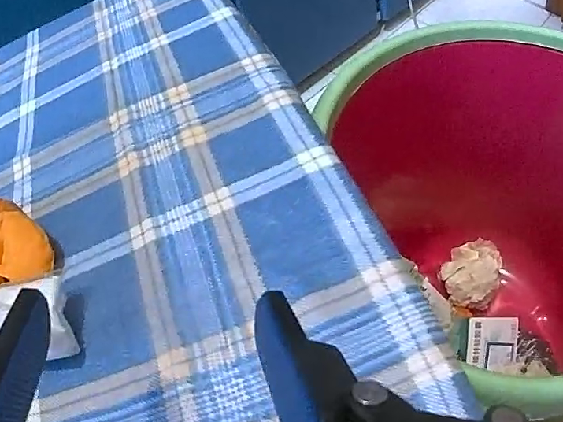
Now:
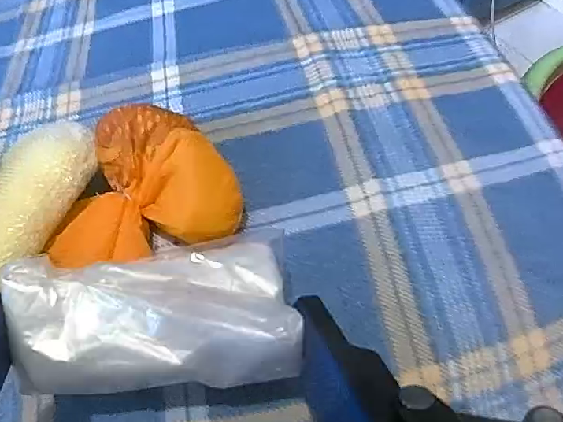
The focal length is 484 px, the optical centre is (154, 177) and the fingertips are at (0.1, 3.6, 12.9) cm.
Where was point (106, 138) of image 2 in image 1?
out of view
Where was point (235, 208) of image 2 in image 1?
[47, 258]
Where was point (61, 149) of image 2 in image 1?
out of view
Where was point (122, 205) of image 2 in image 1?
out of view
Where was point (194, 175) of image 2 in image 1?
[14, 242]
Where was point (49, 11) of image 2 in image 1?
out of view
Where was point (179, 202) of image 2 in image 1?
[8, 262]
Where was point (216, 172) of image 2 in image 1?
[29, 237]
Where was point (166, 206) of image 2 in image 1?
[5, 265]
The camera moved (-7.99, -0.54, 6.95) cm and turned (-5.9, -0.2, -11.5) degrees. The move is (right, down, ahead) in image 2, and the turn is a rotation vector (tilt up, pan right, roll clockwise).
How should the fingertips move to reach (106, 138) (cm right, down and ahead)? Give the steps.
Match in image 1: out of view, so can't triangulate
Depth ~ 17.4 cm
Right of the camera = (x - centre x) * depth / focal length = (106 - 154) * 17.4 / 484 = -1.7 cm
Down from the camera = (y - centre y) * depth / focal length = (138 - 177) * 17.4 / 484 = -1.4 cm
Offset = (right, down, depth) - fingertips = (-1.7, -1.4, 17.4) - (0.1, 3.6, 12.9) = (-1.8, -5.0, 4.5) cm
Between the fingers? no
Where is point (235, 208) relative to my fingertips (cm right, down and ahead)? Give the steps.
Match in image 1: (47, 258)
Lens distortion: small
Without the rotation = (47, 258) rotated by (5.9, 0.2, 11.5) degrees = (41, 185)
Disparity in x = 41 - 235 = -194 px
Pixels from centre = 41 - 154 = -113 px
Depth = (focal length * move right - pixels from centre * move ahead) / disparity = (484 * (-7.99) - (-113) * 6.95) / (-194) = (-3867.16 - (-785.35)) / (-194) = -3081.81 / (-194) = 15.9 cm
Right of the camera = (x - centre x) * depth / focal length = (235 - 154) * 15.9 / 484 = 2.7 cm
Down from the camera = (y - centre y) * depth / focal length = (208 - 177) * 15.9 / 484 = 1.0 cm
Offset = (right, down, depth) - fingertips = (2.7, 1.0, 15.9) - (0.1, 3.6, 12.9) = (2.6, -2.6, 3.0) cm
Between the fingers? no
